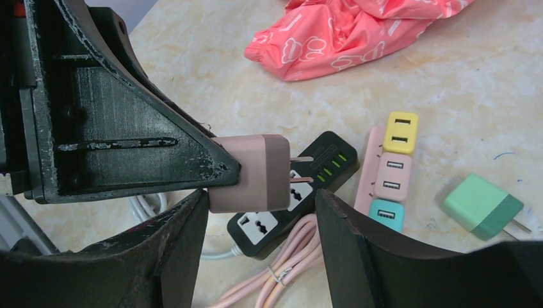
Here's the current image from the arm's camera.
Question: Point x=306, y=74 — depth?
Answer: ~37.9 centimetres

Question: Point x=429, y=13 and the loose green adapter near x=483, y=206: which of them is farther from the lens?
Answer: Point x=429, y=13

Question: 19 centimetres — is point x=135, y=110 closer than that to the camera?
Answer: Yep

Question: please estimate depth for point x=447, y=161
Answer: ~28.3 centimetres

